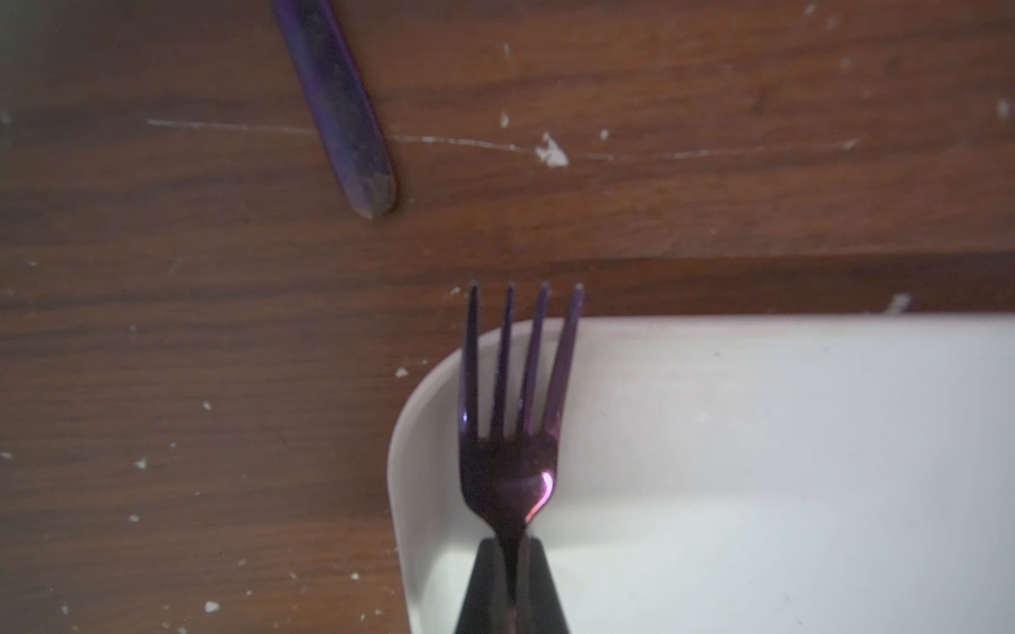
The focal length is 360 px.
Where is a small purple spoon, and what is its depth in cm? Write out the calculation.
Pixel: (325, 69)
Endpoints: (312, 113), (365, 92)
Apparent span = sqrt((365 - 312)^2 + (113 - 92)^2) = 57 px
True span: about 1.1 cm
Depth = focal length * true span / apparent span = 360 * 1.1 / 57 = 6.9 cm
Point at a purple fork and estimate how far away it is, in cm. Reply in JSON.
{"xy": [505, 465], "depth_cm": 8.1}
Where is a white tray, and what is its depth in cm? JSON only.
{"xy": [787, 481], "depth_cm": 9.1}
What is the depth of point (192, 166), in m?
0.072
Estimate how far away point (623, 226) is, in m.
0.078
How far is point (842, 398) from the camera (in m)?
0.084
